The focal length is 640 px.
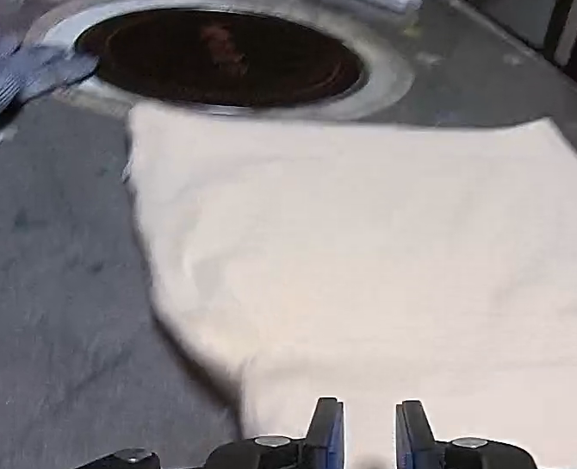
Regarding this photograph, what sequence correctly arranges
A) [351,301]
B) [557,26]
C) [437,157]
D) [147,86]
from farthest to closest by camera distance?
[557,26] > [147,86] > [437,157] > [351,301]

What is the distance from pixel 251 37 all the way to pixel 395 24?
0.570ft

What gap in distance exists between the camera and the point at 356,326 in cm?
24.8

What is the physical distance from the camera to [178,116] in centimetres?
35.1

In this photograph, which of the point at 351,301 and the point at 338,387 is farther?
the point at 351,301

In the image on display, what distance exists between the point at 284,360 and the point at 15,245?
0.450 ft

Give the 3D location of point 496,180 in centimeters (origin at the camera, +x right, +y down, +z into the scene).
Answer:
(12.2, -3.2, 36.4)

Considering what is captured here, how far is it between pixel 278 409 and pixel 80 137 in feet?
0.744

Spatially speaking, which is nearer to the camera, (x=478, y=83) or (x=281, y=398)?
(x=281, y=398)

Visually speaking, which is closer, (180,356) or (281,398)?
(281,398)

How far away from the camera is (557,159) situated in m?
0.390

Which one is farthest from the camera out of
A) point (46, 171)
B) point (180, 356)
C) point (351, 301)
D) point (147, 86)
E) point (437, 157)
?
point (147, 86)

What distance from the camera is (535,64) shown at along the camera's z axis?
613 millimetres

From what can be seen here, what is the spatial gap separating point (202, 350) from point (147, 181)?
4.65 inches

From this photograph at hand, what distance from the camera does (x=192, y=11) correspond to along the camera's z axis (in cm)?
58.4

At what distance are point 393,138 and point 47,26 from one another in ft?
1.053

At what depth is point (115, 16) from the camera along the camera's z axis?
548mm

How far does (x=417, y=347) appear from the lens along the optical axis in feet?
0.792

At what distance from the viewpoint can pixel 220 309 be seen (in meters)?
0.237

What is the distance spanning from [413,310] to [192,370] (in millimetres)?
94

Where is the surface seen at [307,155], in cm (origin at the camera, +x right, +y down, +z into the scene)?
(1.0, -4.4, 35.3)

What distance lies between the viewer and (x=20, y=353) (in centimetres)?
22.0

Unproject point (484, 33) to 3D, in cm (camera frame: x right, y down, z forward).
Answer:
(21.7, -23.1, 67.8)
